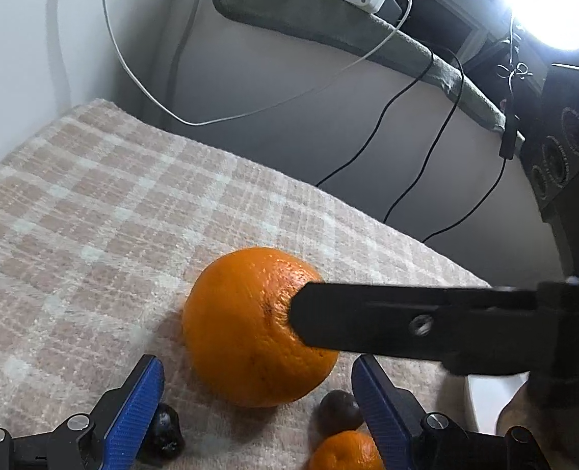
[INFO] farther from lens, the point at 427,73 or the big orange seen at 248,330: The point at 427,73
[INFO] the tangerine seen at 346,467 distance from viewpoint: 10 centimeters
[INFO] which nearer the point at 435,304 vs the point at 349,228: The point at 435,304
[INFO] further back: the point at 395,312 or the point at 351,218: The point at 351,218
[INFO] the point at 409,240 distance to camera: 33 centimeters
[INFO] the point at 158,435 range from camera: 9 centimeters
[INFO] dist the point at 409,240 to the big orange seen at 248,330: 27 centimeters
